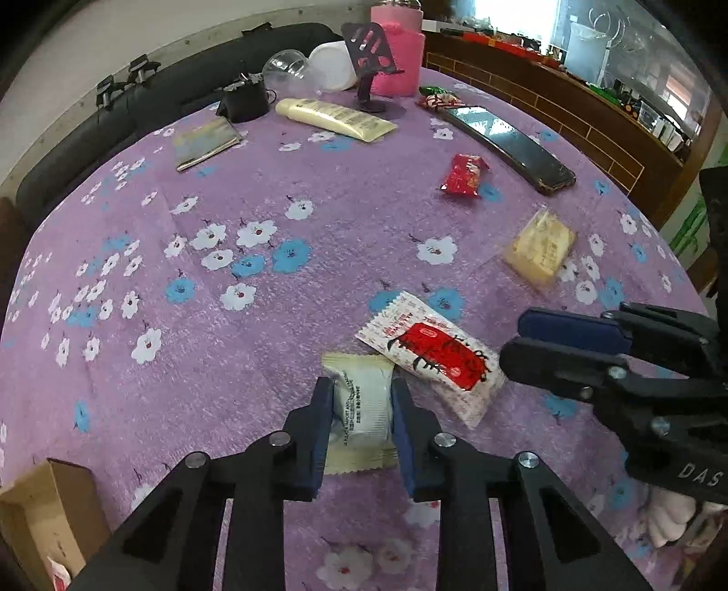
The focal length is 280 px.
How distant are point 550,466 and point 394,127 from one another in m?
0.302

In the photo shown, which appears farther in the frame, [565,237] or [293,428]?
[565,237]

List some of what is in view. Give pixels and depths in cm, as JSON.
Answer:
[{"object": "pale green snack packet", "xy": [361, 405], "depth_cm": 10.9}]

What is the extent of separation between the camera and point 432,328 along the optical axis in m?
0.131

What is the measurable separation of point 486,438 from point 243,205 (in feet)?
0.707

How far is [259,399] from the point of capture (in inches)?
4.80

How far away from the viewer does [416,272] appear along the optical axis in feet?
0.510

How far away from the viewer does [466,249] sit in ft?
0.538

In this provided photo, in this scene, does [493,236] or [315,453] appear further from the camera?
[493,236]

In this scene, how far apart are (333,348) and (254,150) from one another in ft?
0.736

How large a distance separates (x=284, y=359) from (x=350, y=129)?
8.65 inches

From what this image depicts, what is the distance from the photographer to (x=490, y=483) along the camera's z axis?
61 mm

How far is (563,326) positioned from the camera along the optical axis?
0.333ft

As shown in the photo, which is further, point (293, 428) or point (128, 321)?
point (128, 321)

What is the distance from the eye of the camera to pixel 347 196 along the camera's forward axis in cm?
18.7

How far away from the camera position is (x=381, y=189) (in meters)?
0.190

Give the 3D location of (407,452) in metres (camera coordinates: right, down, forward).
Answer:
(0.015, 0.043, 0.079)

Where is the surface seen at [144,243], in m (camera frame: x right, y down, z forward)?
(-0.177, -0.058, 0.174)
